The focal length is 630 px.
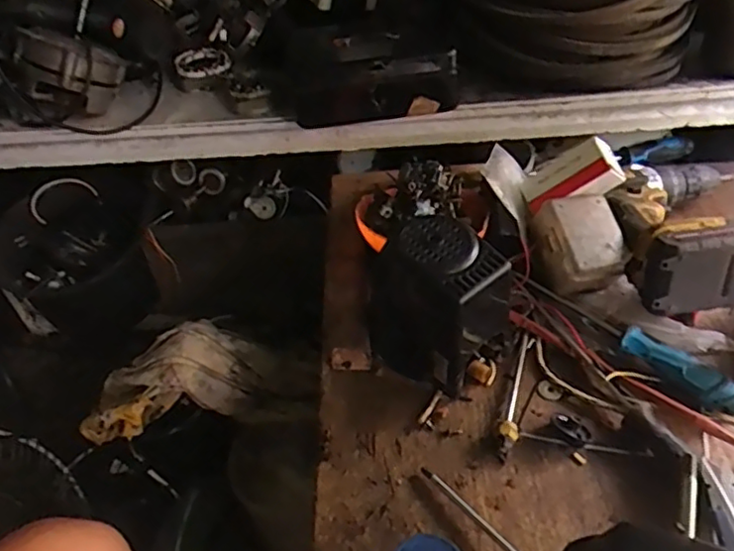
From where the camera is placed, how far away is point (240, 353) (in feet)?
2.387

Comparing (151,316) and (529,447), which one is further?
(151,316)

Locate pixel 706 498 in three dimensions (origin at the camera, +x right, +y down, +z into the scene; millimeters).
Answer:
(244, 161, 459)

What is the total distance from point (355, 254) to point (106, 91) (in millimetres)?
405

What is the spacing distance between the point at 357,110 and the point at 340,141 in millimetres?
69

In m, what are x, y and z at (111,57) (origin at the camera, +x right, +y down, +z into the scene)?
(-0.319, -0.271, 0.772)

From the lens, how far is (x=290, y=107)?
2.751ft

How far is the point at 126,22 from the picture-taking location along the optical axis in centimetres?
80.5

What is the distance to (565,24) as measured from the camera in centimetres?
71.0

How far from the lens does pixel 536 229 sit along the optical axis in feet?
2.161

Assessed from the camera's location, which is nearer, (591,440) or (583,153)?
(591,440)

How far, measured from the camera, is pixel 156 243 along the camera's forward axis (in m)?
0.894

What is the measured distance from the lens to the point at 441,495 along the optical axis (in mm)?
517

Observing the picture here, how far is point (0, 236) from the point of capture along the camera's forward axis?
935mm

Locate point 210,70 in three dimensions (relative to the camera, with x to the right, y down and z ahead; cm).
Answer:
(-21.7, -28.3, 86.1)

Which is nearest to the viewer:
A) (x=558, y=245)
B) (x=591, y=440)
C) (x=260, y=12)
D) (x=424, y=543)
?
(x=424, y=543)

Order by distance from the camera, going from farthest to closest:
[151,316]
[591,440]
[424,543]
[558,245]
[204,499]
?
[151,316]
[204,499]
[558,245]
[591,440]
[424,543]

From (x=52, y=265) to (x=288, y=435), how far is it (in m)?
0.425

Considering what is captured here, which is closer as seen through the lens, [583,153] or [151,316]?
[583,153]

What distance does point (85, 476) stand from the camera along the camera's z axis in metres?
0.873

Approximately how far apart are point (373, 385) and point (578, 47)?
44.1 cm

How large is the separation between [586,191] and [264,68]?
440 millimetres

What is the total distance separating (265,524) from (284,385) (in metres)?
0.171
